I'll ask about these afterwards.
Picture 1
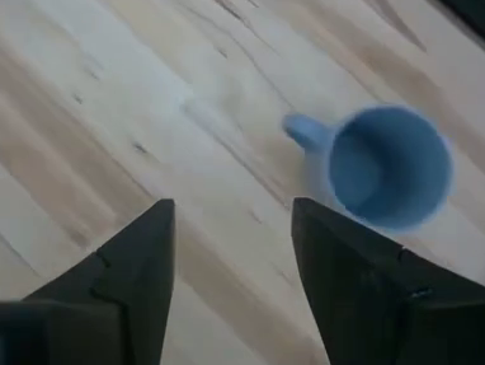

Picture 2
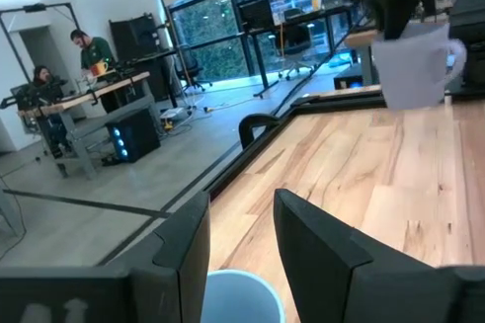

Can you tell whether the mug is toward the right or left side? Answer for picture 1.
right
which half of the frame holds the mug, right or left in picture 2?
right
